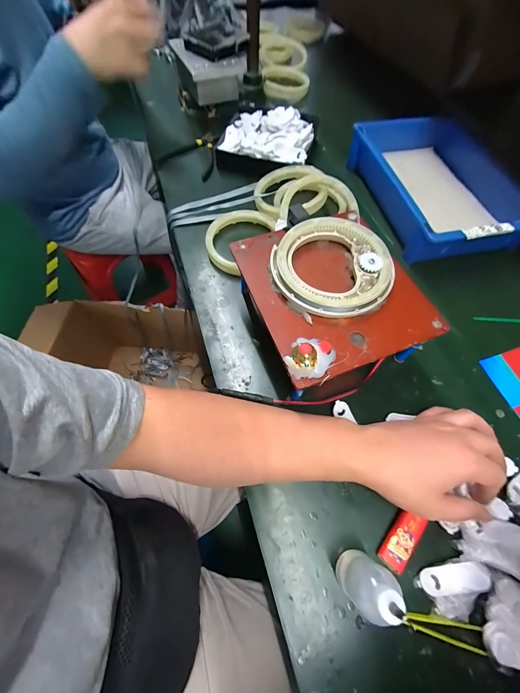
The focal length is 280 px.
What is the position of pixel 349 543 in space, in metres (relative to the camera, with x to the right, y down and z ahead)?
(0.091, 0.199, 0.280)

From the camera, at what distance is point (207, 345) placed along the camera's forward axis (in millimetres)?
374

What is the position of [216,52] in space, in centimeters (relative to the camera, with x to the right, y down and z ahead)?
(-8.6, -58.0, 54.6)

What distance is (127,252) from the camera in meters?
0.80

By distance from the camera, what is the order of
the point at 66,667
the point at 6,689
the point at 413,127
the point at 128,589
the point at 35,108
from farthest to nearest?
the point at 413,127, the point at 35,108, the point at 128,589, the point at 66,667, the point at 6,689

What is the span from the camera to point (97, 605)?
278 millimetres

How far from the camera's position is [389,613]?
0.19 m

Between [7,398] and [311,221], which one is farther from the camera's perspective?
[311,221]

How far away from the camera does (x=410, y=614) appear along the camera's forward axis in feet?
0.84

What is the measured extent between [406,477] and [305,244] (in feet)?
0.87

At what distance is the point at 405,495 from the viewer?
0.806 ft

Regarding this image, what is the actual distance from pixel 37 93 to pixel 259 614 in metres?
0.83

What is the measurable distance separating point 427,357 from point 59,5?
3.142ft

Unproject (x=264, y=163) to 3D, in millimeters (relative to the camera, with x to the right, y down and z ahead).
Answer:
(8, -330, 499)

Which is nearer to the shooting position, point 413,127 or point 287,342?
point 287,342

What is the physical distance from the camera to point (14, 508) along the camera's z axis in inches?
8.64

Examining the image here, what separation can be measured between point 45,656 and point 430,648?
33.1cm

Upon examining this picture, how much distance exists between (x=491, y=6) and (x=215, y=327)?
88.6 centimetres

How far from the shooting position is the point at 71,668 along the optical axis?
22.6 cm

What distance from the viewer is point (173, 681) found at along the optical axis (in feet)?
1.05

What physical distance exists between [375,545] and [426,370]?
0.709 ft

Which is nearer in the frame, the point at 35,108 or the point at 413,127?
the point at 35,108

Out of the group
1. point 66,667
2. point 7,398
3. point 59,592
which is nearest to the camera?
point 7,398
